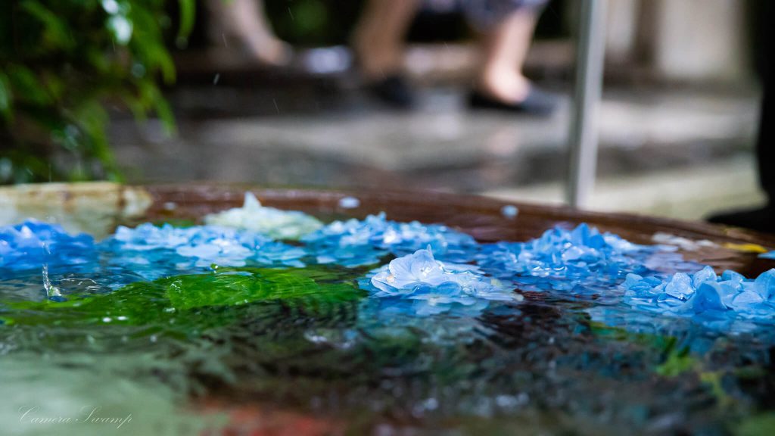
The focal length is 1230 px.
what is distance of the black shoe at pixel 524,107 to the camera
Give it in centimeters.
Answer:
around 305cm
